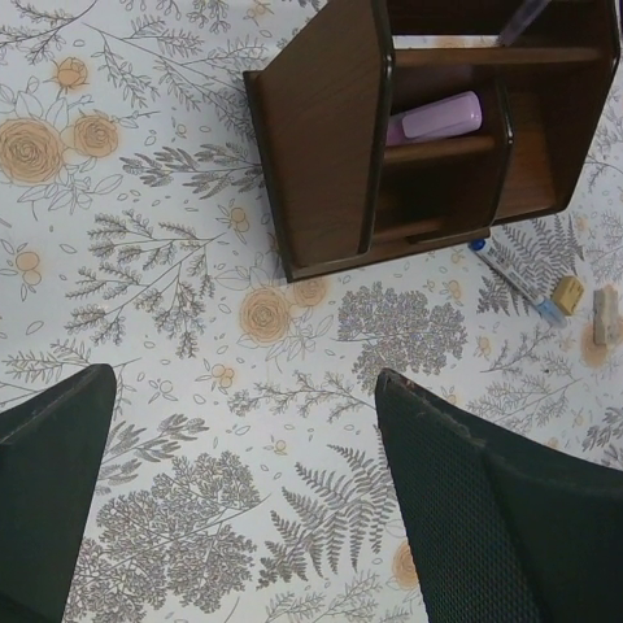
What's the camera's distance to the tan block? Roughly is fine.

The camera sees the tan block at a depth of 47 centimeters.

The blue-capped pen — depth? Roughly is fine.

The estimated depth of the blue-capped pen from the camera is 45 centimeters.

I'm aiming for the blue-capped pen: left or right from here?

To line up with the blue-capped pen, the gripper must shift right.

